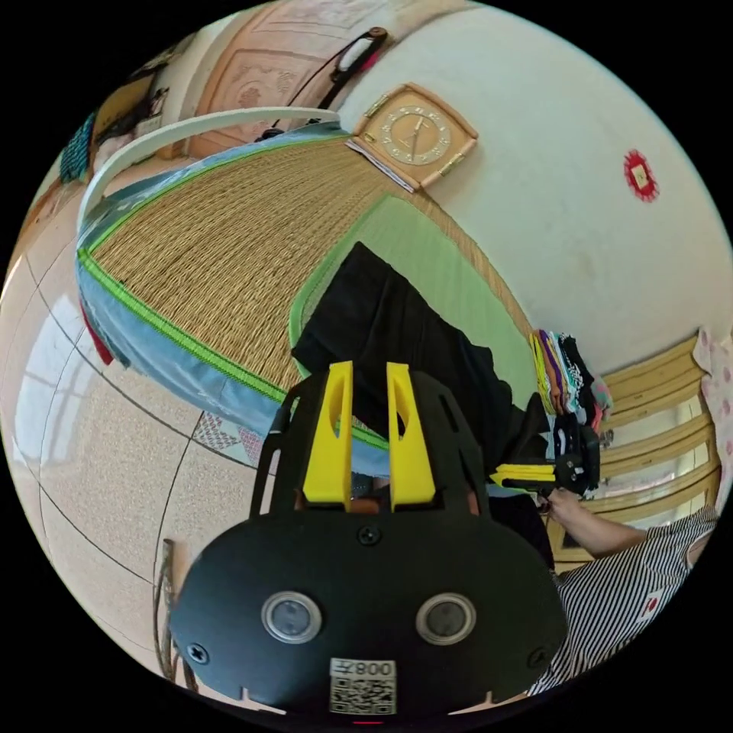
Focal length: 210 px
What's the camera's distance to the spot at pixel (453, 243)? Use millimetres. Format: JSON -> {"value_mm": 843}
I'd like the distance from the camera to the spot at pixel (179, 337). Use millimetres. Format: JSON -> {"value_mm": 204}
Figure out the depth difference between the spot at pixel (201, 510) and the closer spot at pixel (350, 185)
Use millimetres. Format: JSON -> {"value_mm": 104}
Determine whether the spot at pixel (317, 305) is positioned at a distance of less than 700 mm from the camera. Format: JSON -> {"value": true}
